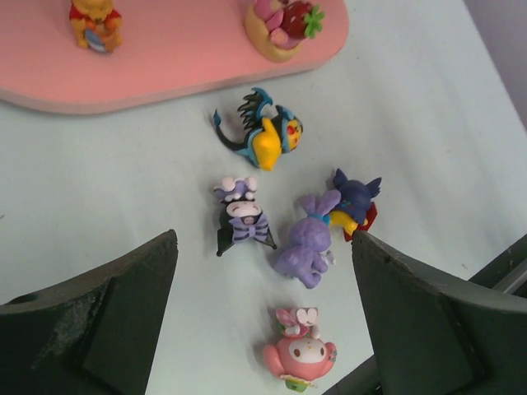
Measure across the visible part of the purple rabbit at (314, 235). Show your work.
True span ≈ 3.5 cm
Opposite edges: (292, 227), (330, 242)
Span in pixels = √((330 − 292)² + (242 − 227)²) = 41 px
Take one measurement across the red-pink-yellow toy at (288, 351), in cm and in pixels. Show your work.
True span ≈ 4.7 cm
Opposite edges: (265, 363), (320, 335)
Span in pixels = √((320 − 265)² + (363 − 335)²) = 62 px
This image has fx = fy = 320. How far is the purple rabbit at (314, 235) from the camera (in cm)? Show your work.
Depth = focal length × true span / span in pixels = 320 × 3.5 / 41 = 27.3 cm
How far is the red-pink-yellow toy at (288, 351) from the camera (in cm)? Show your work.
Depth = focal length × true span / span in pixels = 320 × 4.7 / 62 = 24.3 cm
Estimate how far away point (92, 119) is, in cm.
24.4
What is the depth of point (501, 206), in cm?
49.2
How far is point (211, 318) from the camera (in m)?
0.247
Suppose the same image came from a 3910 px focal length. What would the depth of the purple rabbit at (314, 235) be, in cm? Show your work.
Depth = focal length × true span / span in pixels = 3910 × 3.5 / 41 = 333.8 cm
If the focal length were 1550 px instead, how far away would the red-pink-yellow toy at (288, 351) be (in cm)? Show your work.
Depth = focal length × true span / span in pixels = 1550 × 4.7 / 62 = 117.5 cm
